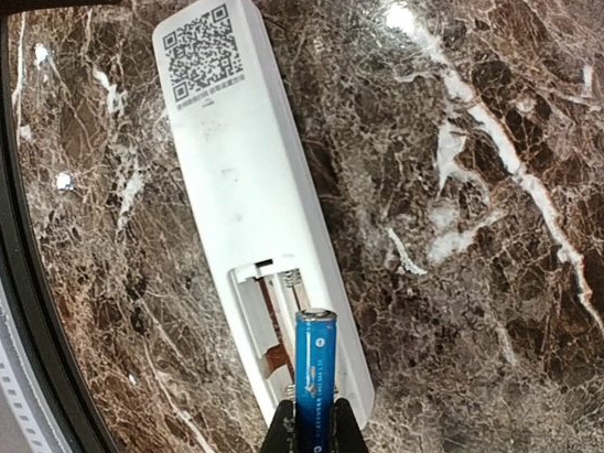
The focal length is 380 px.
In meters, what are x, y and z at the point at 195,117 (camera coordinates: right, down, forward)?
(-0.033, -0.033, 0.109)

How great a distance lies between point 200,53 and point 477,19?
89 millimetres

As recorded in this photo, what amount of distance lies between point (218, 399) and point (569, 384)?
139mm

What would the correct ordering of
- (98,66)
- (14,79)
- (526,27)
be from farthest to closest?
(14,79) → (98,66) → (526,27)

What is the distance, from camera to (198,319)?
0.14 m

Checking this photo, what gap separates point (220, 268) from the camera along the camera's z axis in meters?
0.11

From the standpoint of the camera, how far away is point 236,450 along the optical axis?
148 mm

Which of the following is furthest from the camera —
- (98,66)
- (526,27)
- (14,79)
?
(14,79)

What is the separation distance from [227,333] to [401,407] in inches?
2.81

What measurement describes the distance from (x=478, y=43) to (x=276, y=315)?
0.11 m

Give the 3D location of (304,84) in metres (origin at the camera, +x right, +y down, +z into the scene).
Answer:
(0.001, -0.047, 0.120)

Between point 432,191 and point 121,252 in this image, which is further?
point 121,252

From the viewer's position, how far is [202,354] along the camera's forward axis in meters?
0.15

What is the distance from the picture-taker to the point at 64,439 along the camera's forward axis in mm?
193

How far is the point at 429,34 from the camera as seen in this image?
0.10 m

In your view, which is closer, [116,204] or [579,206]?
[579,206]

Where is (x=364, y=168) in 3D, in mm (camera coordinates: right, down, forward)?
(20, -18, 117)

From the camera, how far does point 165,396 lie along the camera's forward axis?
0.512ft

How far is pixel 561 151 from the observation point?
0.10 metres

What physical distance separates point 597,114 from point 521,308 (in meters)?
0.07

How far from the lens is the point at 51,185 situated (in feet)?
0.54

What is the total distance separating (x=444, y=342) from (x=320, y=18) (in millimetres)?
117

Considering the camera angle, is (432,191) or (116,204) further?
(116,204)
